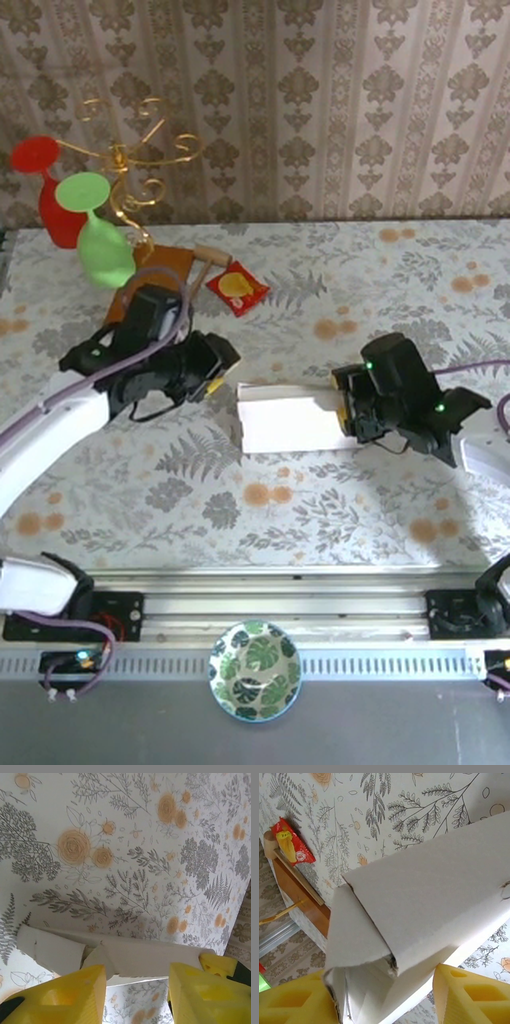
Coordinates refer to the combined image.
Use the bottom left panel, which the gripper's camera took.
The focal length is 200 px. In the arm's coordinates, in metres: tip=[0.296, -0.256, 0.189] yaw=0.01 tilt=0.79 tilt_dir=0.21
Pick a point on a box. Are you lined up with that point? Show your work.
Box: at (142, 956)
Going straight down, the gripper lands at: (21, 898)
Error right in the picture ≈ 0.040 m
Error up in the picture ≈ -0.026 m
Picture right, in the arm's axes = (cos(yaw), sin(yaw)) = (cos(0.01), sin(0.01)) = (1.000, 0.010)
Picture up, in the arm's axes = (-sin(yaw), cos(yaw)) = (-0.010, 1.000)
Move = error right × picture right + error up × picture up = 0.040 × (1.000, 0.010) + (-0.026) × (-0.010, 1.000) = (0.040, -0.026) m
Target = tip + move = (0.296, -0.256) + (0.040, -0.026) = (0.336, -0.282) m
Length of the move = √(0.040² + (-0.026)²) = 0.048 m
Lined up (within 0.02 m)? 0.048 ≥ 0.02, so no
